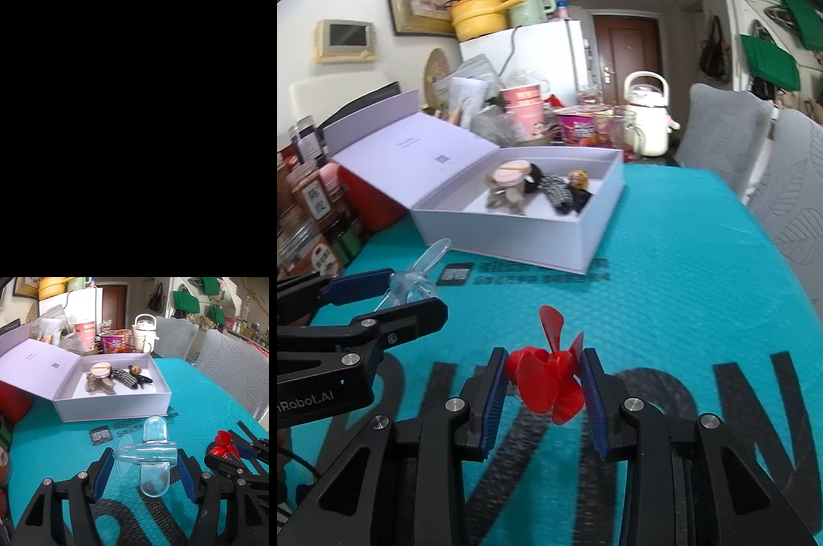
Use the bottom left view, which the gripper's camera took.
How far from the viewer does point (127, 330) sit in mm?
491

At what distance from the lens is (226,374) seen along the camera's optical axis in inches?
16.26

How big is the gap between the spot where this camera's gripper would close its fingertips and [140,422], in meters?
0.114

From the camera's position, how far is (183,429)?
0.231 meters

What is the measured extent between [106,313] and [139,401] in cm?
386.9

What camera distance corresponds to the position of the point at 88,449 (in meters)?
0.197

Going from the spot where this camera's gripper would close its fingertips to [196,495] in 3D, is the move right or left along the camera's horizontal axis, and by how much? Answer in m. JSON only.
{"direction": "right", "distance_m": 0.027}

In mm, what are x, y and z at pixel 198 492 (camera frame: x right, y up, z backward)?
(38, -48, -57)

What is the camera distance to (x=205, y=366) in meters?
0.485

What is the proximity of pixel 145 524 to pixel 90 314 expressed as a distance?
1140mm

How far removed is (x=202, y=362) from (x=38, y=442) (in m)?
0.651

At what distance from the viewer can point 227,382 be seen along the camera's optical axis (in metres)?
0.414

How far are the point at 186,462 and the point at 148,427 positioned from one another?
4.9 cm

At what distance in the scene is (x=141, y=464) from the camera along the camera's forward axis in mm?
101

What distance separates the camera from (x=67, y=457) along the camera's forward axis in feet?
0.597

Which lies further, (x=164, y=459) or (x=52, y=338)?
(x=52, y=338)

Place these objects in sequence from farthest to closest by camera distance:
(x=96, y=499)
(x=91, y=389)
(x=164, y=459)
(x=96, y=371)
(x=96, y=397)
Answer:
(x=91, y=389) → (x=96, y=371) → (x=96, y=397) → (x=164, y=459) → (x=96, y=499)

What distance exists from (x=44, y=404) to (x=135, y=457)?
11.79 inches

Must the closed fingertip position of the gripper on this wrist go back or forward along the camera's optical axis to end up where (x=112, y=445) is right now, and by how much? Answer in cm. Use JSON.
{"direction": "forward", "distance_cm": 7.5}

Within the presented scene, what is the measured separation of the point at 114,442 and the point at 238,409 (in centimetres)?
34.6

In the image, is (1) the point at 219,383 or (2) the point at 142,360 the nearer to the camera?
(2) the point at 142,360

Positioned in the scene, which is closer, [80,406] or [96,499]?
[96,499]

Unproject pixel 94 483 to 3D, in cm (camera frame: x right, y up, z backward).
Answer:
(-2.6, -4.5, -6.9)

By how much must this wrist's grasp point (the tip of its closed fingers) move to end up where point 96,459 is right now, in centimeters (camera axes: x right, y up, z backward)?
(-6.9, -3.4, -5.6)

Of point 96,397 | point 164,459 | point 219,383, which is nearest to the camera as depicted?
point 164,459

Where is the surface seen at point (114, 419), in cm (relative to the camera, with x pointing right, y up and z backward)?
(-4.0, -1.5, -24.7)

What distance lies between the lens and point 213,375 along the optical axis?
462 millimetres
